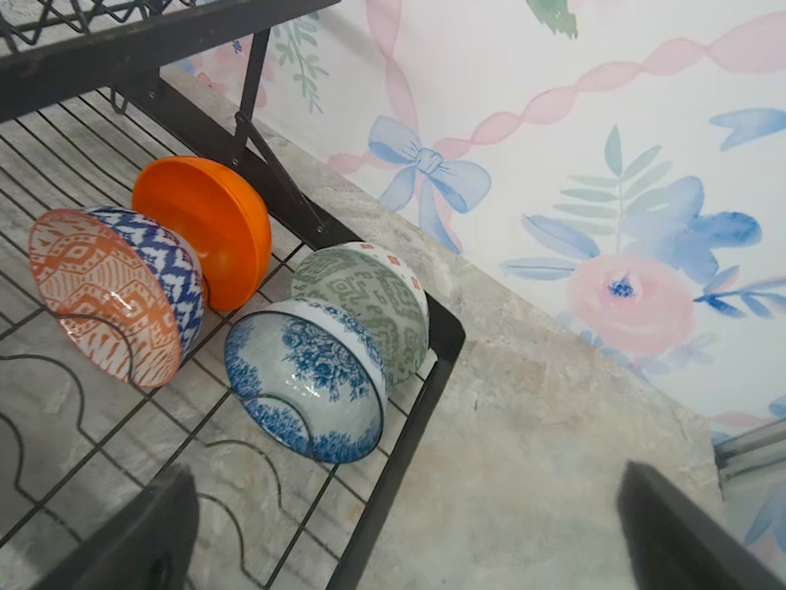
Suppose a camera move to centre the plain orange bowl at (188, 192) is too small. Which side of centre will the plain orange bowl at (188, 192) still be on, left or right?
left
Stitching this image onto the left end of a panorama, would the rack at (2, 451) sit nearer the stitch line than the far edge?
no
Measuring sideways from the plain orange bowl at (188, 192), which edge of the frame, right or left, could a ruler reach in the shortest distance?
left
